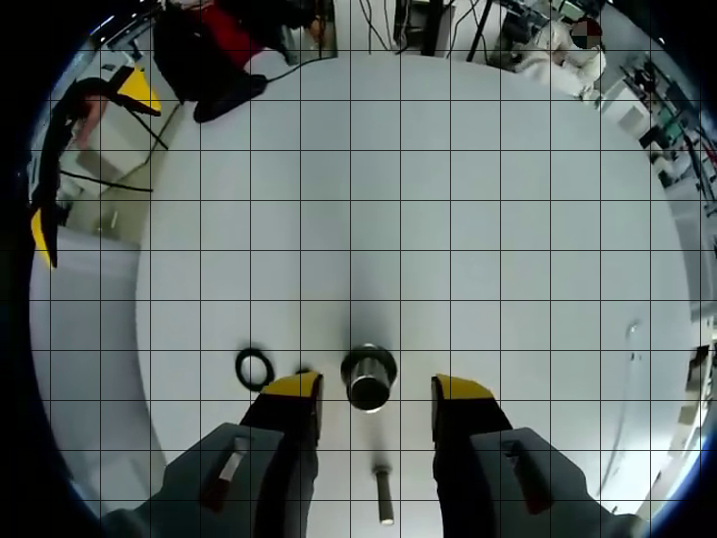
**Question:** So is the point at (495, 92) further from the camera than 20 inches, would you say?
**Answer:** nope

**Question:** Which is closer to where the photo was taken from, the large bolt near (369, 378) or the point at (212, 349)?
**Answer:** the large bolt near (369, 378)

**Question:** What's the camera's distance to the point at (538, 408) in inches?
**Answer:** 5.6 inches

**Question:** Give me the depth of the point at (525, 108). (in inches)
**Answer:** 8.5 inches

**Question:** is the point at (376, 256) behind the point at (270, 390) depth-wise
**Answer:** yep

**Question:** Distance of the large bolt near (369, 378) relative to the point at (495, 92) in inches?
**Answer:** 14.5 inches

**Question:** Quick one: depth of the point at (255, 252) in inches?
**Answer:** 6.9 inches

